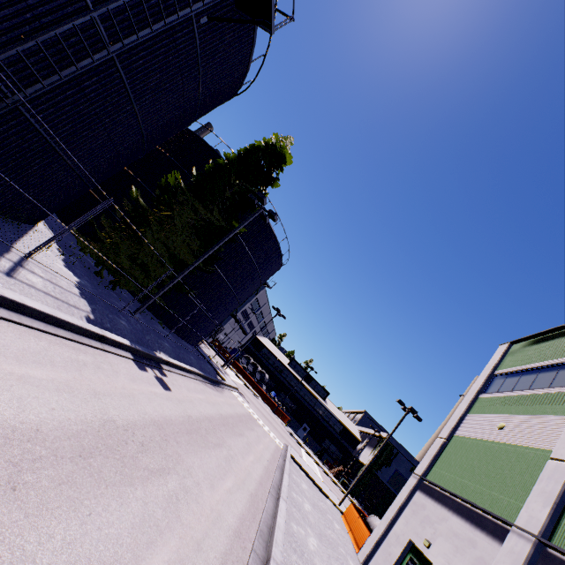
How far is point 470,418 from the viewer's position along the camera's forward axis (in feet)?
51.4

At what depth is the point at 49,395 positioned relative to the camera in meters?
4.96

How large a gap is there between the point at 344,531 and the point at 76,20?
1018 inches

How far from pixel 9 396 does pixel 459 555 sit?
14.0m

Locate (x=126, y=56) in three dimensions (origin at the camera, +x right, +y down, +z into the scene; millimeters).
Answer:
(-4955, -7202, 8984)

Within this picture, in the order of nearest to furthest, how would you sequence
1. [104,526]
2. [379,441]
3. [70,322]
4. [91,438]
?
1. [104,526]
2. [91,438]
3. [70,322]
4. [379,441]

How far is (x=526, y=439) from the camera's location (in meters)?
11.1

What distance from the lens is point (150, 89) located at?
10.5 meters

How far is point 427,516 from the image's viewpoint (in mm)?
12648

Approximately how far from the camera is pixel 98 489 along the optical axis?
423cm

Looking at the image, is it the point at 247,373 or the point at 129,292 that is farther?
the point at 247,373

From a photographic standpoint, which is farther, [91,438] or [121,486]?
[91,438]

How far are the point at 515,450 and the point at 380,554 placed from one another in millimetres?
8047

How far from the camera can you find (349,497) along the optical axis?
128 feet

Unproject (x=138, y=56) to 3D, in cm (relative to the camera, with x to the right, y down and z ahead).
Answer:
(-472, -738, 924)

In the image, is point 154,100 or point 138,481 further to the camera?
point 154,100

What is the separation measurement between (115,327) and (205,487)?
7.33 m

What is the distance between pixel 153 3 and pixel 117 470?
40.2ft

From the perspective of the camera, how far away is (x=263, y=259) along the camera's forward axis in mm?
26562

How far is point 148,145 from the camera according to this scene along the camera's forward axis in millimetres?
13531

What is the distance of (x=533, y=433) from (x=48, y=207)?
21.8 meters

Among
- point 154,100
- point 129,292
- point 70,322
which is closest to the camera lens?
point 70,322

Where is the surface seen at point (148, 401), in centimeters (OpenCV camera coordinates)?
(-397, 352, 838)
